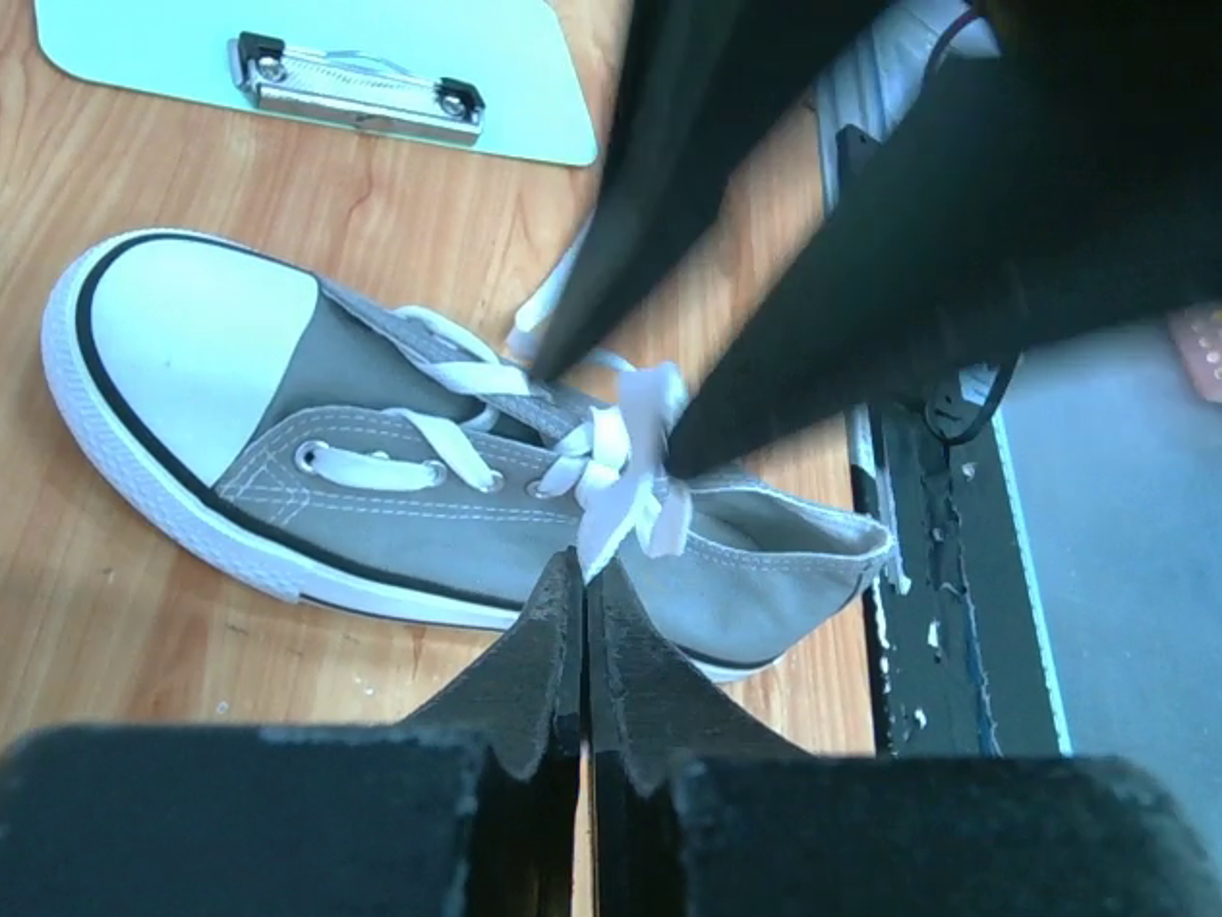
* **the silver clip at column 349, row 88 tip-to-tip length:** 9.8 cm
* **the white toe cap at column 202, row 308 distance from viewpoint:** 21.3 cm
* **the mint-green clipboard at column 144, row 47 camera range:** 28.2 cm
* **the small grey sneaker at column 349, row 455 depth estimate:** 21.8 cm
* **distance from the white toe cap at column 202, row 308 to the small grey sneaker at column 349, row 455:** 5.2 cm
